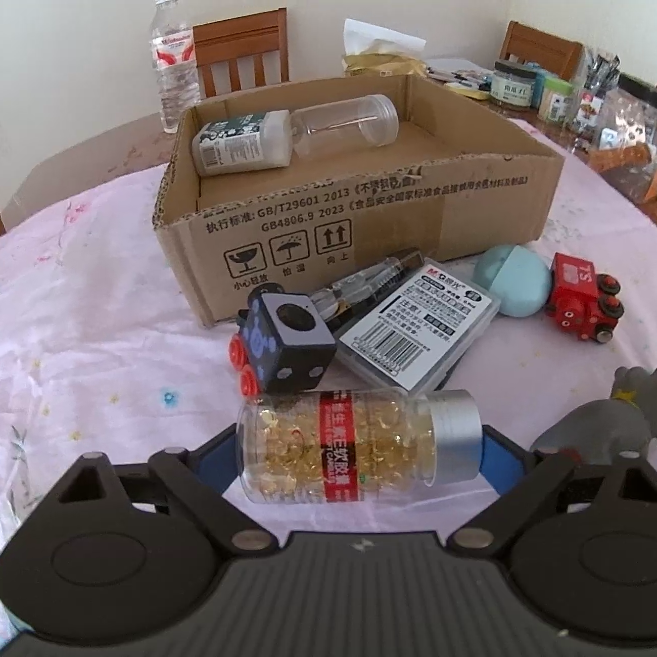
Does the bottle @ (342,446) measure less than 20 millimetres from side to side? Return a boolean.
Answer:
false
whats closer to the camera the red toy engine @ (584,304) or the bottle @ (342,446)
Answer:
The bottle sits closer.
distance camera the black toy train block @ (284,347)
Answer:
Somewhere near 14.1 centimetres.
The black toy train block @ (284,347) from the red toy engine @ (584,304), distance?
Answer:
17.6 centimetres
